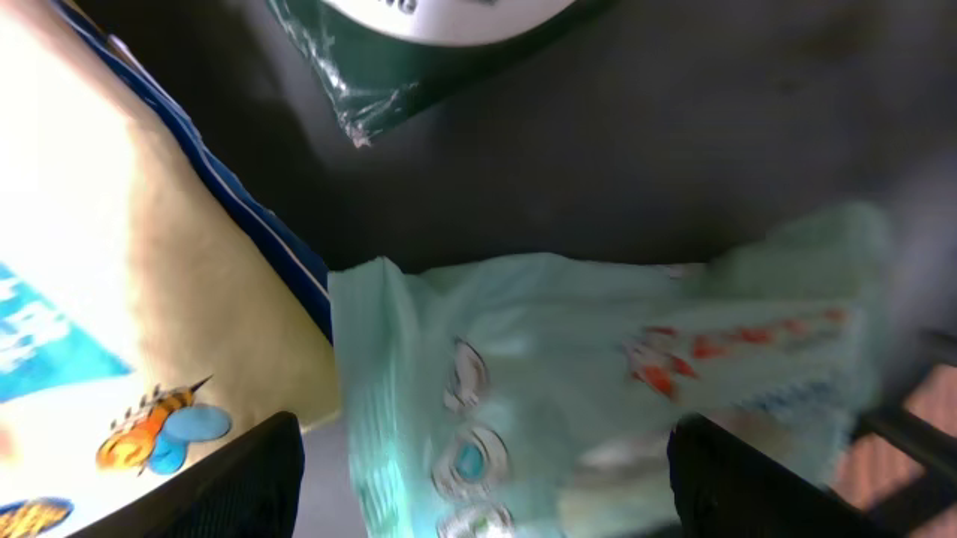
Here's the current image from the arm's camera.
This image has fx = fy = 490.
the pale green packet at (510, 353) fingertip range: 2.0cm.
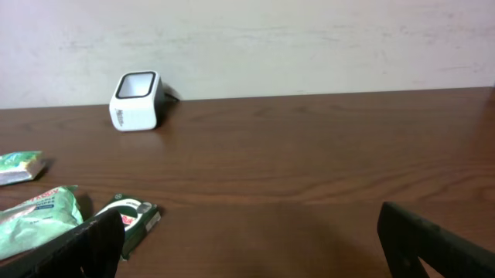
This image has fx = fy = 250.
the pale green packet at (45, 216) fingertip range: 29.2cm.
